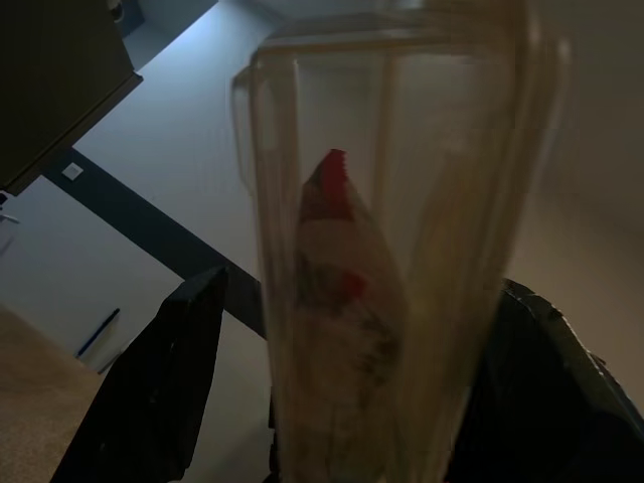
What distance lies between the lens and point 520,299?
3.35 inches

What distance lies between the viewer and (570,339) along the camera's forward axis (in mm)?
74

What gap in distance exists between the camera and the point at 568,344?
7.3 centimetres

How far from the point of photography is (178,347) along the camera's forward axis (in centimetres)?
7.5

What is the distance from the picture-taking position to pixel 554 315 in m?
0.08

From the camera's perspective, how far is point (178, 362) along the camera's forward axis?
0.245 feet

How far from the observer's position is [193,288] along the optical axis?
9.0cm

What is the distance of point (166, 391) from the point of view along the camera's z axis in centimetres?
7.0
